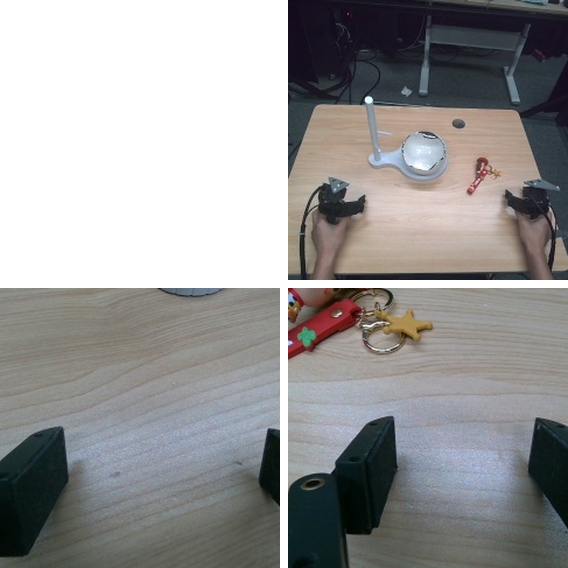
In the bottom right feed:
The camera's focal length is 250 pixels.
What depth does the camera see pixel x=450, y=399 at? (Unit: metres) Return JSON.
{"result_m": 0.124}
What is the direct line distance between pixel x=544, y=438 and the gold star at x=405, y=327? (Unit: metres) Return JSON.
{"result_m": 0.099}
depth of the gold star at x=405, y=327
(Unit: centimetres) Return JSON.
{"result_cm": 14.2}
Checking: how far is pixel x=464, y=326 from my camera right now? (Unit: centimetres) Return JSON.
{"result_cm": 14.9}
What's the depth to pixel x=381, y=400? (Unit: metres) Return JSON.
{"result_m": 0.125}
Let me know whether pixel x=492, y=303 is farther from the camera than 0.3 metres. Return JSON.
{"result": false}
